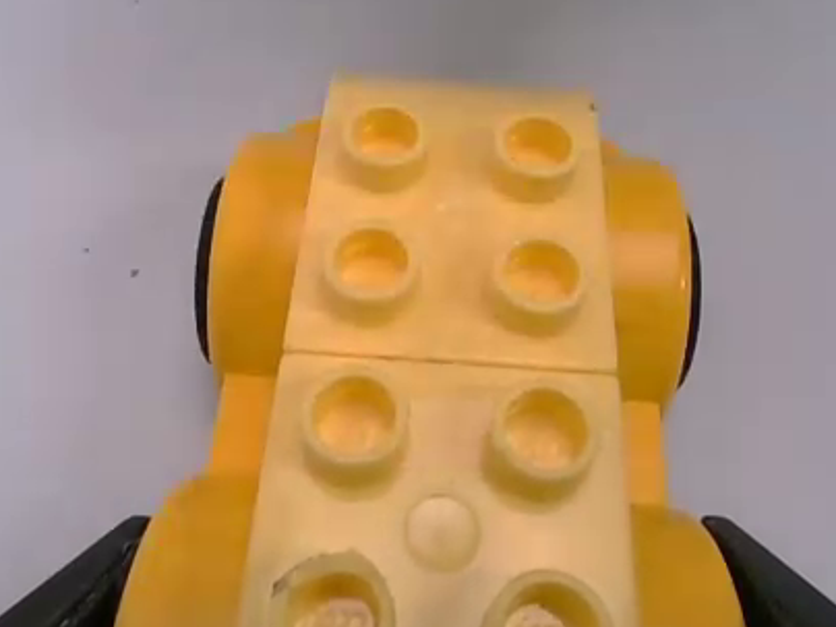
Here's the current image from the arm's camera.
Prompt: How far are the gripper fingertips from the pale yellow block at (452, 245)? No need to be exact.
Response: 0.04 metres.

